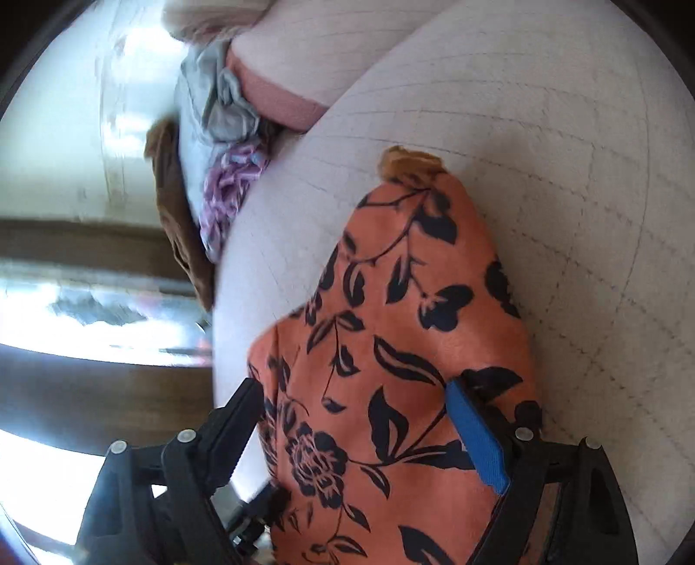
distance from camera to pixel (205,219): 540 mm
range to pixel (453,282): 108 mm
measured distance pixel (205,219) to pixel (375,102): 475 mm
